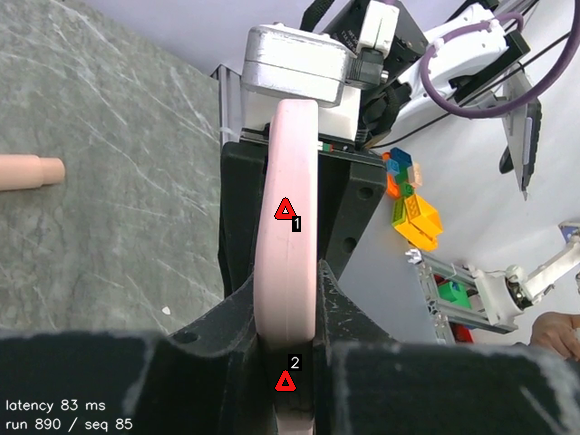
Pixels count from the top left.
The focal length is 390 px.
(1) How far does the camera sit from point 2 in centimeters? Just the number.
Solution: 8.4
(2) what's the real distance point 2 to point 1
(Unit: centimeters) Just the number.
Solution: 3.7
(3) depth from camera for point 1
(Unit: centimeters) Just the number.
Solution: 8.2
